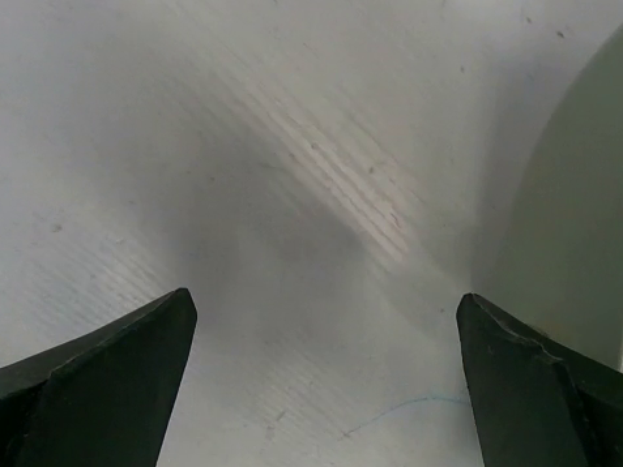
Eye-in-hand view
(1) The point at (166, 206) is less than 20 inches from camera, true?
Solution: yes
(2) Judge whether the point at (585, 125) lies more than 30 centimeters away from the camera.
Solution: no
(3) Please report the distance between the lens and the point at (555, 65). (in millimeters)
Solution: 206 millimeters
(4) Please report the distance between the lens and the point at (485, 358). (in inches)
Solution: 4.8 inches
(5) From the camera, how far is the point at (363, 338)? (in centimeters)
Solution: 21.3 centimeters
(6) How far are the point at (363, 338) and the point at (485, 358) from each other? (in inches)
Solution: 3.7 inches
